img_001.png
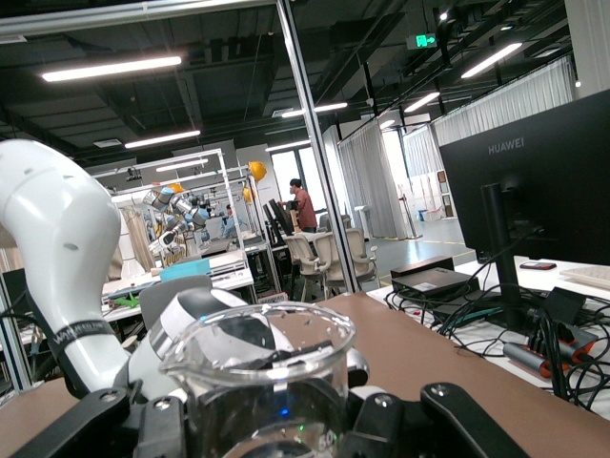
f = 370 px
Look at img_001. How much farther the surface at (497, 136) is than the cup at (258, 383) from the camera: 749 mm.
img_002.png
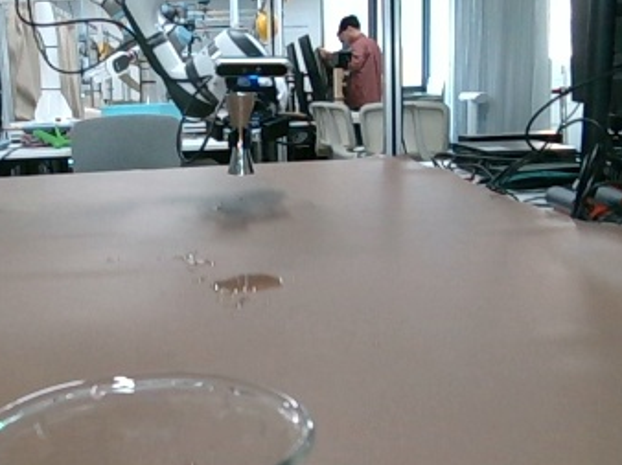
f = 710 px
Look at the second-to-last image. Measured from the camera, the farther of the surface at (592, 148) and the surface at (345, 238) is the surface at (345, 238).
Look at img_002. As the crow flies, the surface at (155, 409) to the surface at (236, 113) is 868 mm.
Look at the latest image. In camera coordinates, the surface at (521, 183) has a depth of 1327 mm.
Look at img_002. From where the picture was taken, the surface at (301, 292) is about 658 mm away.
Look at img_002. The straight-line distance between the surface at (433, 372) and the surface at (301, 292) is 206 mm.
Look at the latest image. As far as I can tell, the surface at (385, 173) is 1539 mm from the camera.
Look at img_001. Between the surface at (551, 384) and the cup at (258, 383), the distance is 690 mm.
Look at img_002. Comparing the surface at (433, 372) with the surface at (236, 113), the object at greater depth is the surface at (236, 113).
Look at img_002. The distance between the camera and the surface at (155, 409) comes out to 164 mm.
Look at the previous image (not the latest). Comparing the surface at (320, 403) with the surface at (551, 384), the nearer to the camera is the surface at (320, 403).
